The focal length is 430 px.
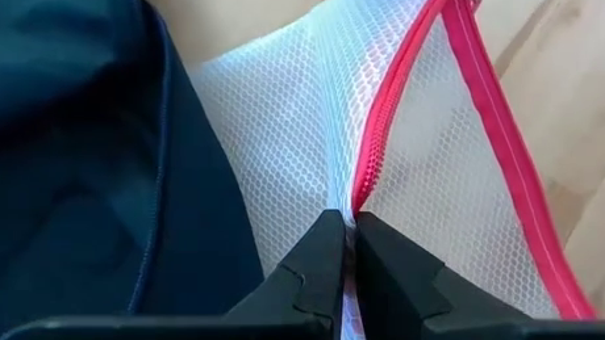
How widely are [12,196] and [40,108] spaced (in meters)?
0.057

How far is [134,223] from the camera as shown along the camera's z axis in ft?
0.797

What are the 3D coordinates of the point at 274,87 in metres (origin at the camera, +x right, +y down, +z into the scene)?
(-0.018, -0.053, 0.272)

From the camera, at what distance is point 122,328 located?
0.112 ft

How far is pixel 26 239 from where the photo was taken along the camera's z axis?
24.3 centimetres

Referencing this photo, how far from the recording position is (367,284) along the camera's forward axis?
0.083 meters

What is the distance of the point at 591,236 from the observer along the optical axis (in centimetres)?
26.8

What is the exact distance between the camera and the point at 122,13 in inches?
8.39

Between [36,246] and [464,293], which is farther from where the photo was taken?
[36,246]

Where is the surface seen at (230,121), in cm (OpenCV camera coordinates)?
(-4.5, -3.1, 26.7)

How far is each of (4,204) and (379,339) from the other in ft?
0.816

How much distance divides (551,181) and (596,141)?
43 millimetres

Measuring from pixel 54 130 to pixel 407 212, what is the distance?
0.216 metres

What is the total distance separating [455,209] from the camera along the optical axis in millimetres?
268

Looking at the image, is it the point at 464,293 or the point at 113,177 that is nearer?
the point at 464,293

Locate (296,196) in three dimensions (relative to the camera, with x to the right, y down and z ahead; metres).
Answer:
(-0.004, 0.015, 0.252)

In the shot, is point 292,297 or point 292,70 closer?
point 292,297

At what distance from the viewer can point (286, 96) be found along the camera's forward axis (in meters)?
0.269

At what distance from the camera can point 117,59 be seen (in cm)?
22.2

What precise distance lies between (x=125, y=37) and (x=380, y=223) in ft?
0.595
